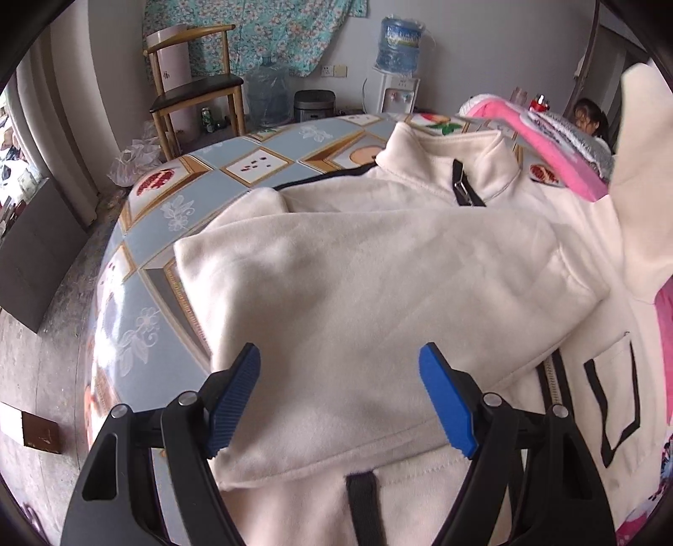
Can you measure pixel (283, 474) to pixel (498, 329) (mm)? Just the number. 167
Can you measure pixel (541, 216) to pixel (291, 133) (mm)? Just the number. 334
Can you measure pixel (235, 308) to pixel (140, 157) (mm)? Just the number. 1259
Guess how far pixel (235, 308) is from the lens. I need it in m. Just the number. 0.140
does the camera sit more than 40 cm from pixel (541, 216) No.
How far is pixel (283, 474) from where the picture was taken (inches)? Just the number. 4.0
